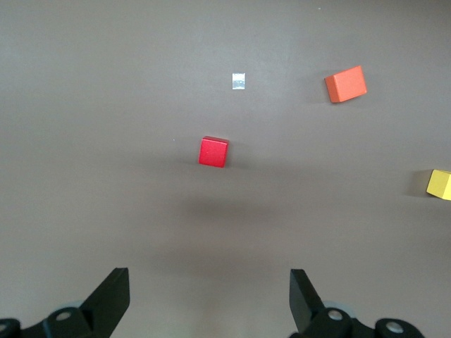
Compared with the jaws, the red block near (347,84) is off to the right.
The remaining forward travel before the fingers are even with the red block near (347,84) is thirty-two centimetres.
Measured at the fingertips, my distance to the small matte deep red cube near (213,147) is thirty-six centimetres.
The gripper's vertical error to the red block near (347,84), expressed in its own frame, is eighteen centimetres up.
